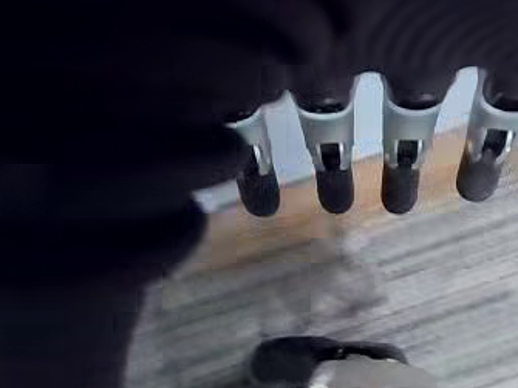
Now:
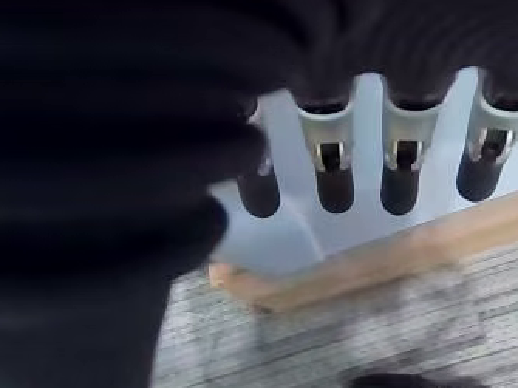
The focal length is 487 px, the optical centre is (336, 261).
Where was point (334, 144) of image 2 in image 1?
on the gripper
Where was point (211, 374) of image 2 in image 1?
hidden
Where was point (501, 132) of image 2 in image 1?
on the gripper
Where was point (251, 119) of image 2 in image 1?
on the gripper
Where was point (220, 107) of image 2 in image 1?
on the gripper
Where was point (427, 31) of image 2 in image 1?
on the gripper
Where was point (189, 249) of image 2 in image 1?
on the gripper
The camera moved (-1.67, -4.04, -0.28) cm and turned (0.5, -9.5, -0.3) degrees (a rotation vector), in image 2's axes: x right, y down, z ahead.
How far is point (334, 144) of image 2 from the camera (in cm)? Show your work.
In image 1: it moves with the camera, so can't triangulate
Estimated depth ~ 17.7 cm
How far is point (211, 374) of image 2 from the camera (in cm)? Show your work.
In image 1: hidden, so can't triangulate
Estimated depth ~ 63.8 cm
